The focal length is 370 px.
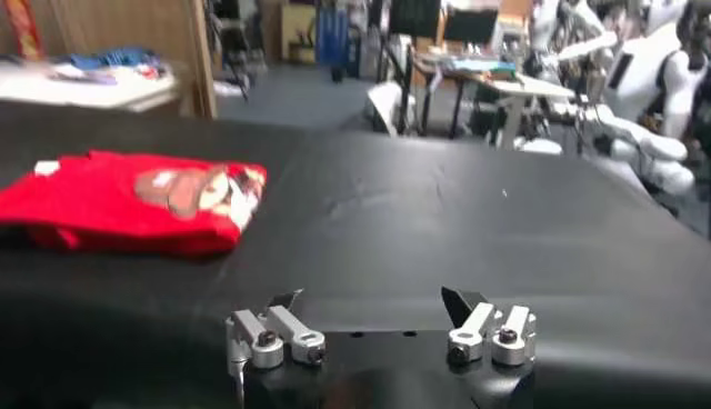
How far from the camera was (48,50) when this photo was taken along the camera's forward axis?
4.904 ft

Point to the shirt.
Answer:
[128,199]

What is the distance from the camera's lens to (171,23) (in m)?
1.48

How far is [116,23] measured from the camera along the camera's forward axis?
145.8 cm

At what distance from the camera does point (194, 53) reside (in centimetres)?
153.2
